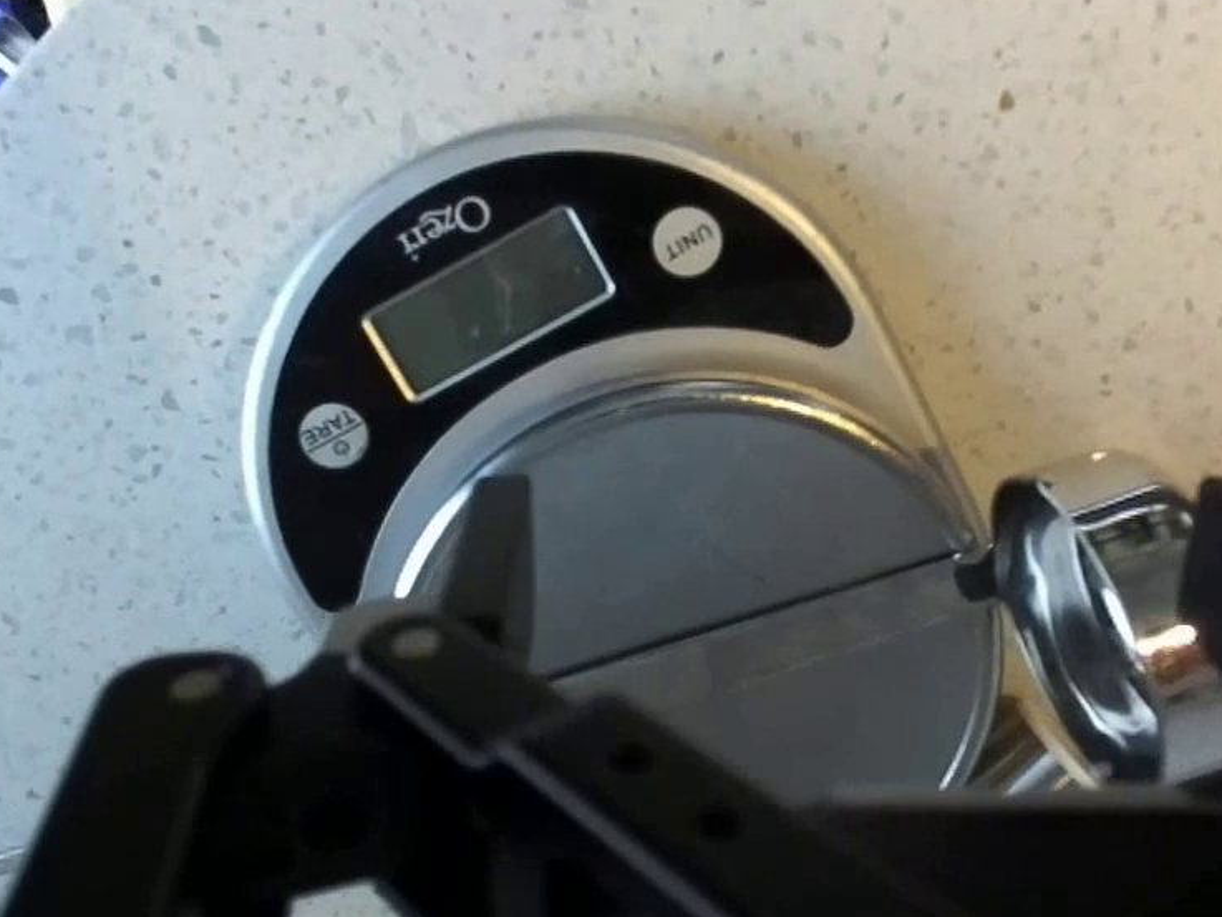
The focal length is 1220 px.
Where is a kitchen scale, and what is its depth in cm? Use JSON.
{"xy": [576, 315], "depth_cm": 27.2}
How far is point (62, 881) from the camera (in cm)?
8.6
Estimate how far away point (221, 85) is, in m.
0.272
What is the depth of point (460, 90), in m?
0.276
